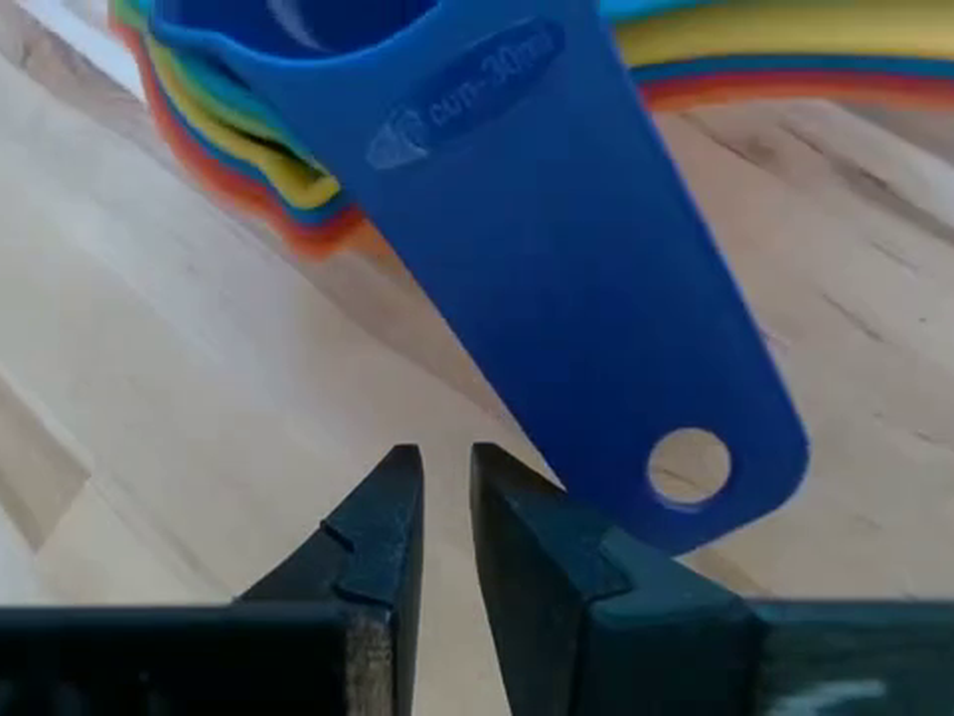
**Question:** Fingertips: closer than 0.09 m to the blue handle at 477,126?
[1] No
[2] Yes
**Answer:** 2

